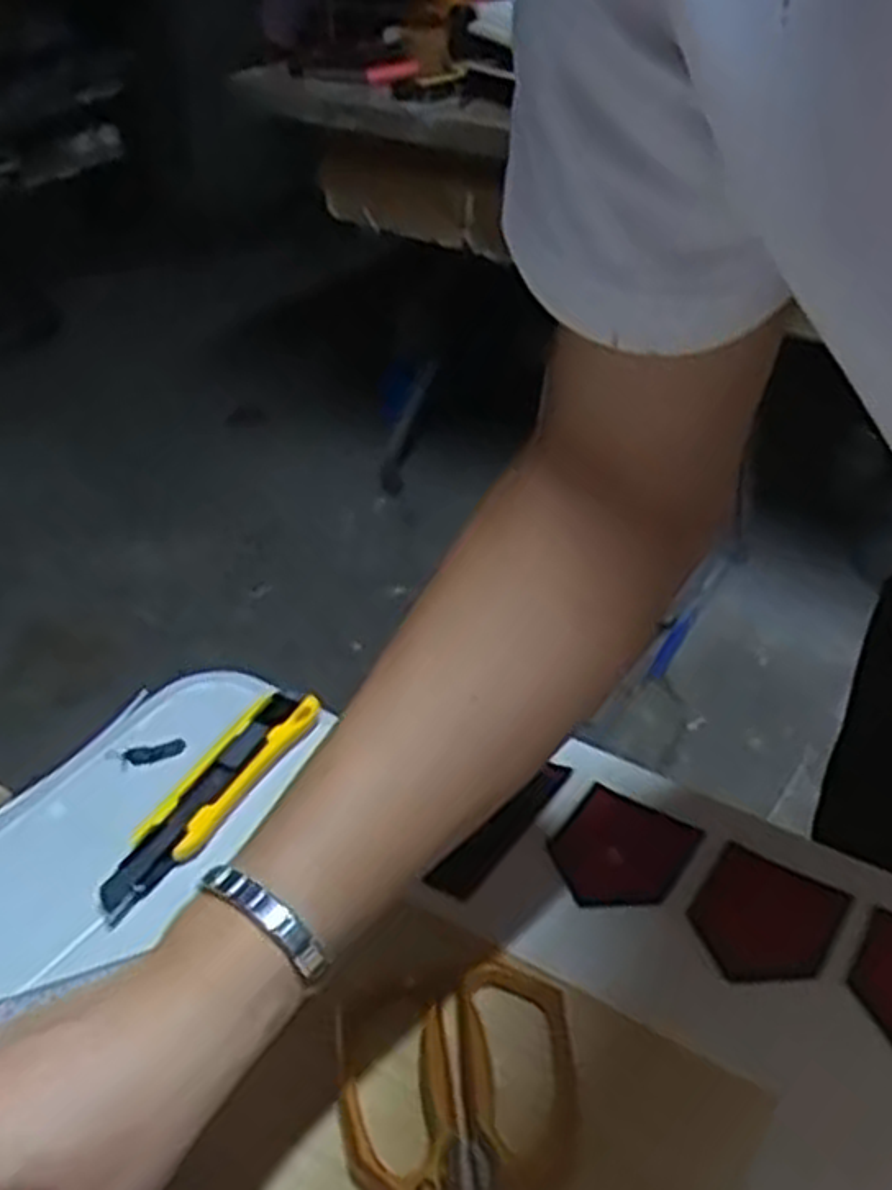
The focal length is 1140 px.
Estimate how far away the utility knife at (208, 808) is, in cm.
60.7
